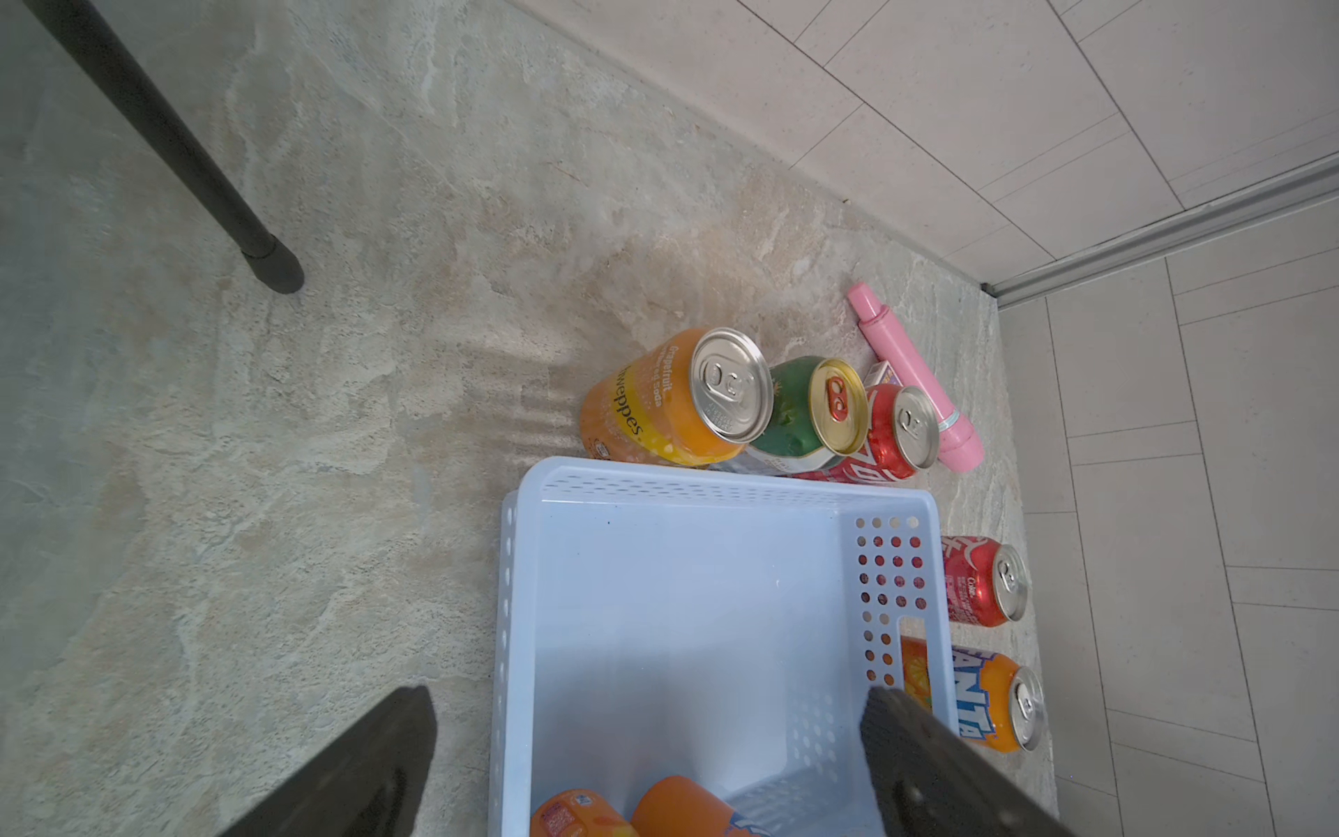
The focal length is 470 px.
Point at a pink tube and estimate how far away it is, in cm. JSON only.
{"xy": [959, 443], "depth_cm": 49.3}
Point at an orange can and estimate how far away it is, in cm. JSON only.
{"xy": [681, 408], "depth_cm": 21.3}
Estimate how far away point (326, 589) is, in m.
0.220
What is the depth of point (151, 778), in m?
0.182
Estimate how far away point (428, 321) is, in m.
0.260
